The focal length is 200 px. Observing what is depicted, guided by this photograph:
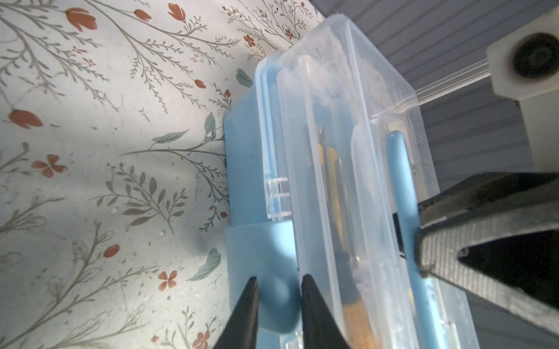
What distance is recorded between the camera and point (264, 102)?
12.7cm

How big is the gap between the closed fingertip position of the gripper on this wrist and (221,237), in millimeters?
87

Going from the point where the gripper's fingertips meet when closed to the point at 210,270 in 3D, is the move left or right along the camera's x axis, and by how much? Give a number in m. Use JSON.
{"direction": "left", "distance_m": 0.054}

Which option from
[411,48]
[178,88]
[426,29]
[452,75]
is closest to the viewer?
[178,88]

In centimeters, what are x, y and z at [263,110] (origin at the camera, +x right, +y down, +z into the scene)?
(-1.0, -3.9, 12.6)

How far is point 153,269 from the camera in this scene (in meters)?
0.132

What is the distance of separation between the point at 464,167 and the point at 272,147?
2.448 feet

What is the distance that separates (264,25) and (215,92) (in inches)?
5.41

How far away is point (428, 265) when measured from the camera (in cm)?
8.3

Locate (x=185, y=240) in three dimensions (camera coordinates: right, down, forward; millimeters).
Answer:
(-71, 47, 148)

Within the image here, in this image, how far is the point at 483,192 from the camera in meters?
0.109

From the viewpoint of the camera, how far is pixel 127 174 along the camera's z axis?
0.133 metres

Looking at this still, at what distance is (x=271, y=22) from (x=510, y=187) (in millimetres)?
296

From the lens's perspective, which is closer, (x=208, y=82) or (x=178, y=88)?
(x=178, y=88)

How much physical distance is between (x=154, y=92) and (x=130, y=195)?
7.7 cm

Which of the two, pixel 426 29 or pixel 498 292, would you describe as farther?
pixel 426 29

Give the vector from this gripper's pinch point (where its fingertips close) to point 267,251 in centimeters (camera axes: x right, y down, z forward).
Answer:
(-0.5, -1.5, 0.5)

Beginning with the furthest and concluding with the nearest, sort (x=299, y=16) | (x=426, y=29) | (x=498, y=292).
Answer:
1. (x=426, y=29)
2. (x=299, y=16)
3. (x=498, y=292)

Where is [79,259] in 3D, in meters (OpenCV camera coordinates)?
(-0.114, 0.045, 0.111)

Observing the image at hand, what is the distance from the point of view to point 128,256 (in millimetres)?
125

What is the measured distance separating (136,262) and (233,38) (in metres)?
0.221

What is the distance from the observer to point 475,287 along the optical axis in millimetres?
80

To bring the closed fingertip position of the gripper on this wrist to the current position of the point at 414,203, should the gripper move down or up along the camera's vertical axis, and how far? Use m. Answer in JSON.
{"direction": "up", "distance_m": 0.039}

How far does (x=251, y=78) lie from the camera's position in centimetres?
22.5

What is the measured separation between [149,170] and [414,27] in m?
0.617

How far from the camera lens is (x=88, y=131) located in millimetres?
124

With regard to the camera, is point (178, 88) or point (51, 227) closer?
point (51, 227)
